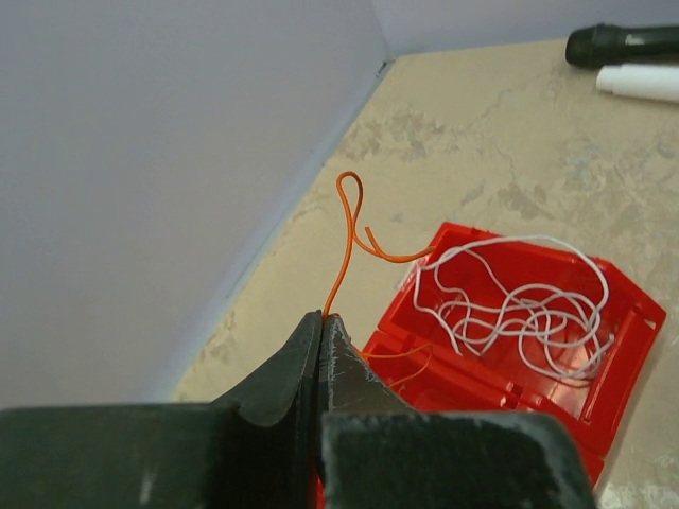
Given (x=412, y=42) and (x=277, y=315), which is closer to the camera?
(x=277, y=315)

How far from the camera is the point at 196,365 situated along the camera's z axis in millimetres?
541

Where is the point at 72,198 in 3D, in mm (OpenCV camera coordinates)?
(-298, -64, 446)

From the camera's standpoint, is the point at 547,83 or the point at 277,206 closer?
the point at 547,83

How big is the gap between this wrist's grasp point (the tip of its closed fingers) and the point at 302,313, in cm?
36.5

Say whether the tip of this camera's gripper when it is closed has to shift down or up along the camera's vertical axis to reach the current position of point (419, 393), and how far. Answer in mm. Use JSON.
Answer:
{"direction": "down", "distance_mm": 93}

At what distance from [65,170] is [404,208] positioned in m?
0.39

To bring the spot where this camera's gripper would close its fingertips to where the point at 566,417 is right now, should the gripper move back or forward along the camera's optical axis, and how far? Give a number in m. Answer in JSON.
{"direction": "forward", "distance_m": 0.121}

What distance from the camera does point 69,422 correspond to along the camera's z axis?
0.108ft

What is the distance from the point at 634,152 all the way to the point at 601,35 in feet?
0.52

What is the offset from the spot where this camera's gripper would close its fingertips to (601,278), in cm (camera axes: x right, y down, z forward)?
(19.0, -1.0, 14.4)

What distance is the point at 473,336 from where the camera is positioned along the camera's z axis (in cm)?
38.6

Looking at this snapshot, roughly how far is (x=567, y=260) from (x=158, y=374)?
0.51 meters

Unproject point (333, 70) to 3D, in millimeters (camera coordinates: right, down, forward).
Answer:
(-21, -309, 680)

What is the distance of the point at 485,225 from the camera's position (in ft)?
1.50

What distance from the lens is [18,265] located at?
0.42 m

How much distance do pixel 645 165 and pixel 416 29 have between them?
0.46 meters

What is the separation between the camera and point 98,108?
1.468 feet

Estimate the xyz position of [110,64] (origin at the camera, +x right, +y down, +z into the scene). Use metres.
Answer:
(-0.258, -0.212, 0.448)

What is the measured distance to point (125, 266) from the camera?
0.50m

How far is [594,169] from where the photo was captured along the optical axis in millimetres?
434

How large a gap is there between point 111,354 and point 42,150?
0.25 m

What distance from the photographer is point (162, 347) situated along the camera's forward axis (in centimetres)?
55.1

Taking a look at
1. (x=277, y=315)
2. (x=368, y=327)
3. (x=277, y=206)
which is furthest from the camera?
(x=277, y=206)

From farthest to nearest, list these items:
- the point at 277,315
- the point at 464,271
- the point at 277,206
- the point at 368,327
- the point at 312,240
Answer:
1. the point at 277,206
2. the point at 312,240
3. the point at 277,315
4. the point at 368,327
5. the point at 464,271

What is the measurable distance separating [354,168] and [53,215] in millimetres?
384

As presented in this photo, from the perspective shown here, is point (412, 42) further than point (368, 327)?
Yes
